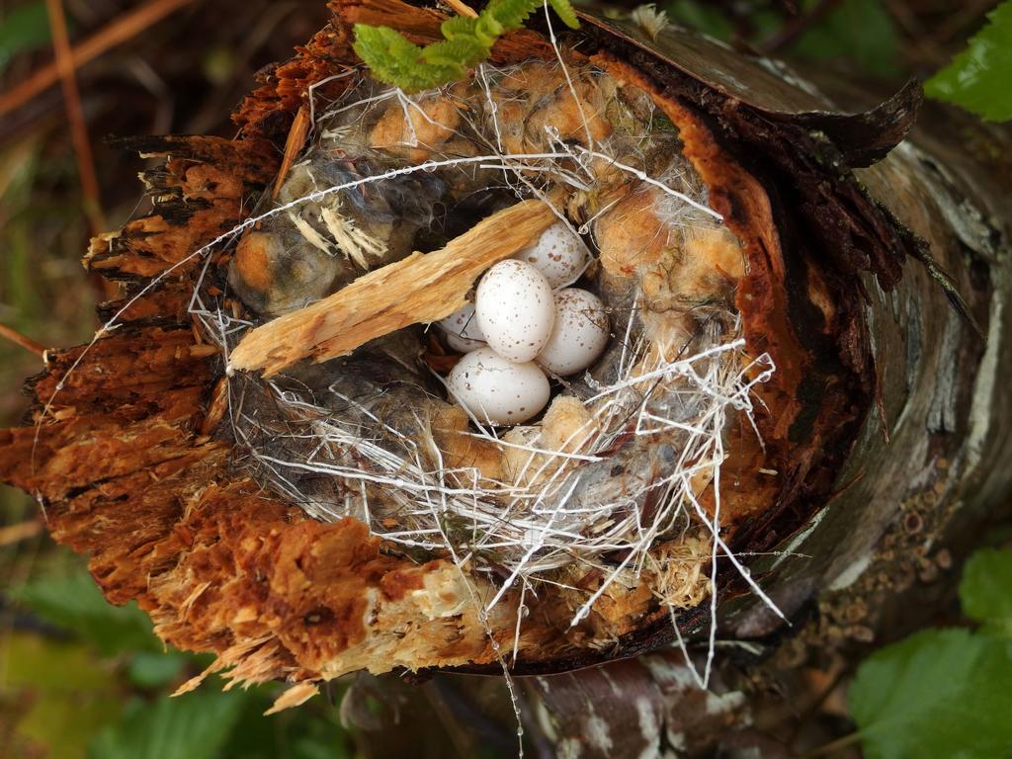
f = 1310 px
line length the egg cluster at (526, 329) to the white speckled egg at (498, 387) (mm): 11
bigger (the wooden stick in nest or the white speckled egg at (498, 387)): wooden stick in nest
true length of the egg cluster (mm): 32
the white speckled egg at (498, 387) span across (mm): 10
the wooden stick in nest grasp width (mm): 9
